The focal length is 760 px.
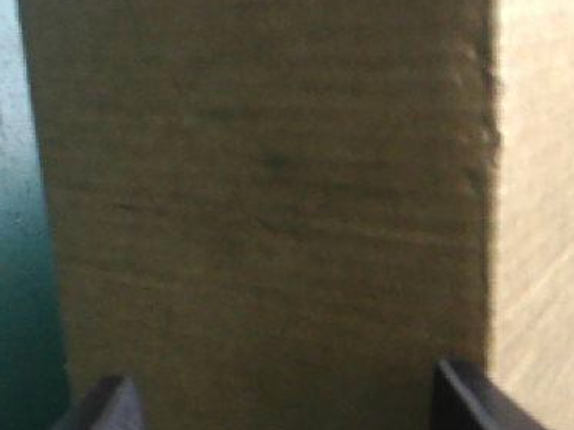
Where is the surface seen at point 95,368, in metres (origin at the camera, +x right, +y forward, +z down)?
(-0.042, 0.168, 0.034)

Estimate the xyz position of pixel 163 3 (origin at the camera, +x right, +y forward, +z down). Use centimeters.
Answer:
(-2.2, 13.3, -3.7)

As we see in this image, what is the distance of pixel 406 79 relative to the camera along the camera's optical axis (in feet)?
0.38

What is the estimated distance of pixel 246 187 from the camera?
0.13 m

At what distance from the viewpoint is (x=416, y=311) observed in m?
0.12

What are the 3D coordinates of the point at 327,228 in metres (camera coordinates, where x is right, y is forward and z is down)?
(0.007, 0.128, 0.002)

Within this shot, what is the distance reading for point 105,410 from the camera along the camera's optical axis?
0.330ft

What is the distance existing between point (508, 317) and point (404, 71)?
4.3 centimetres

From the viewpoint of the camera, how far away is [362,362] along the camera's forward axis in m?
0.13

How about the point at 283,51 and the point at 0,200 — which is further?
the point at 0,200

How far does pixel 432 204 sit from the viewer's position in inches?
4.65

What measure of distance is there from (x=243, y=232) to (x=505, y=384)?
0.05m

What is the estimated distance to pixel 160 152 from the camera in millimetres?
142

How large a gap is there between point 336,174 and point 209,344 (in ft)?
0.15

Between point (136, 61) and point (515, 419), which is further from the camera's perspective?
point (136, 61)

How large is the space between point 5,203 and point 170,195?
23.3 cm

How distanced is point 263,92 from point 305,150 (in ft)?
0.04

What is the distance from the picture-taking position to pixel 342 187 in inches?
4.91

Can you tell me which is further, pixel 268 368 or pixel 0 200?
pixel 0 200

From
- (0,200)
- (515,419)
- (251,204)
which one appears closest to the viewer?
(515,419)

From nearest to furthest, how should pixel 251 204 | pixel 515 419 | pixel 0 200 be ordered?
pixel 515 419 < pixel 251 204 < pixel 0 200

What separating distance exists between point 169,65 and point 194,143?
14mm

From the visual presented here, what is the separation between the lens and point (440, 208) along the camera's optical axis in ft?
0.39
